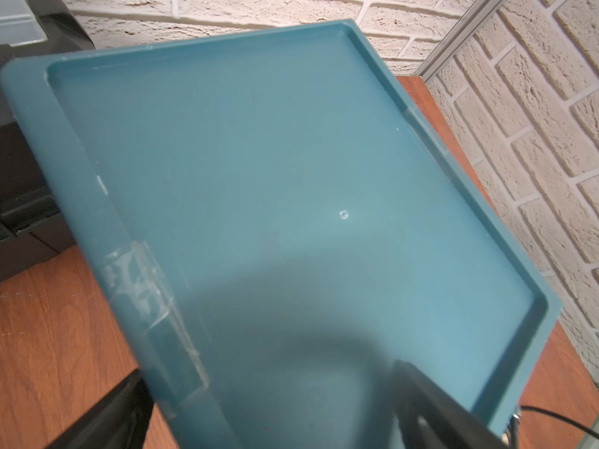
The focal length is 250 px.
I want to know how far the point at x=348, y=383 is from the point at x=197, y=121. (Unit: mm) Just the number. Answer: 115
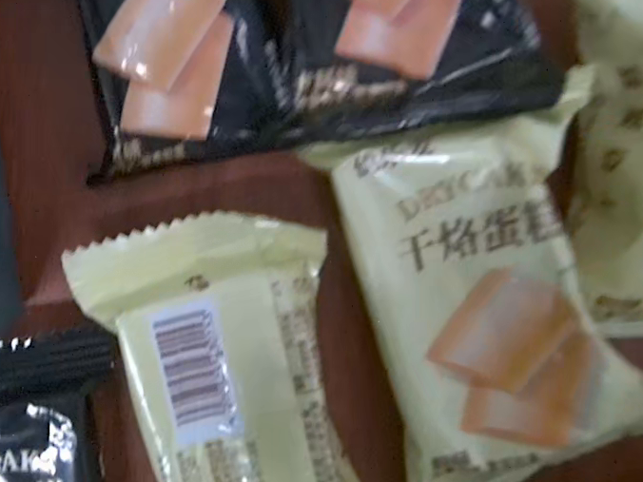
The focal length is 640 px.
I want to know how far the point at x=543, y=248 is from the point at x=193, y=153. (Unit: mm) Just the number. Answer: 66
